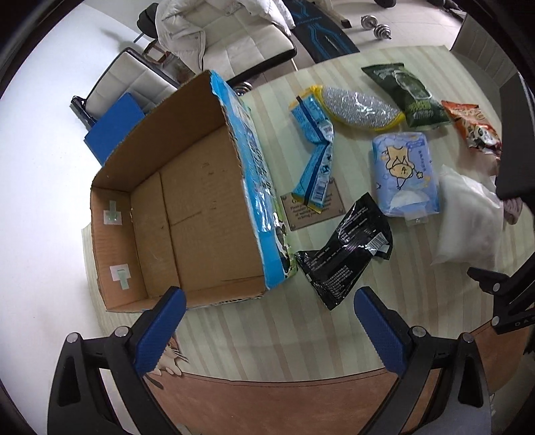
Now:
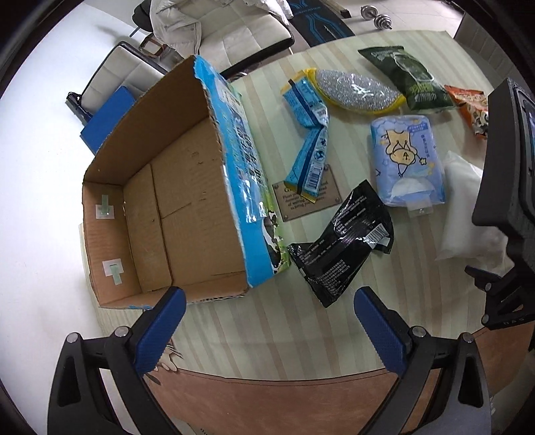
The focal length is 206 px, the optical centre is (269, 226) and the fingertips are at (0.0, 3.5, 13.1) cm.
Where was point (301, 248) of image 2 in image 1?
[308, 255]
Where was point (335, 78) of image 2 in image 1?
[341, 97]
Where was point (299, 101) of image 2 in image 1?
[307, 118]
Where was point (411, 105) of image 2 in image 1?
[410, 122]
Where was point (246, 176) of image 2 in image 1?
[260, 188]
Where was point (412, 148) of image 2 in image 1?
[410, 163]
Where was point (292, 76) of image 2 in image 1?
[300, 92]
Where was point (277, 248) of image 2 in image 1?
[287, 255]
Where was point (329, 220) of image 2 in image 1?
[333, 229]
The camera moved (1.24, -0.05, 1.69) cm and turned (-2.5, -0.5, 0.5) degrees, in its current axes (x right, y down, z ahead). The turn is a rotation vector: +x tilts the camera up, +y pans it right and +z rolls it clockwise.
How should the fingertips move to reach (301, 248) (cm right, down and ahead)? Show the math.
Match in image 1: (308, 255)
Lens distortion: small
Corrected for the turn = (308, 255) rotated by (2.5, 0.5, -0.5) degrees = (310, 246)
Shift in x = 310 - 301 = 9 px, too small to triangulate
Depth: about 21.7 cm
Right of the camera = (x - centre x) * depth / focal length = (301 - 269) * 21.7 / 206 = 3.4 cm
Down from the camera = (y - centre y) * depth / focal length = (248 - 226) * 21.7 / 206 = 2.3 cm
Offset = (right, down, depth) - fingertips = (3.4, 2.3, 21.7) - (0.0, 3.5, 13.1) = (3.4, -1.2, 8.6) cm
Would closing now pinch that exact spot? no
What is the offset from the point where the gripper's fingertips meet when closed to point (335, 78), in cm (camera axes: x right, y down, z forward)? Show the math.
Match in image 1: (341, 97)
Lens distortion: too large to triangulate
Depth: about 18.2 cm
Right of the camera: about 7.6 cm
Down from the camera: about -16.8 cm
Offset = (right, down, depth) - fingertips = (7.6, -16.8, 18.2) - (0.0, 3.5, 13.1) = (7.6, -20.3, 5.1) cm
Would closing now pinch that exact spot? no
